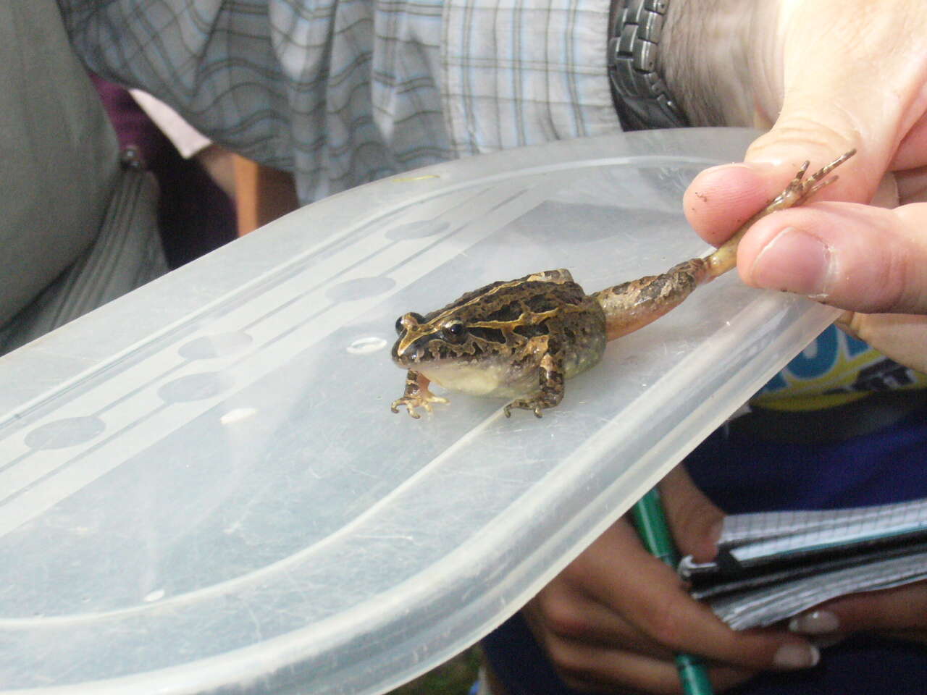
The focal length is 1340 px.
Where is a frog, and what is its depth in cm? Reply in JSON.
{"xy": [553, 324], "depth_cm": 26.6}
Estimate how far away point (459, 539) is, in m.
0.218
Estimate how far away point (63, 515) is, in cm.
23.9
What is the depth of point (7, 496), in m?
0.243
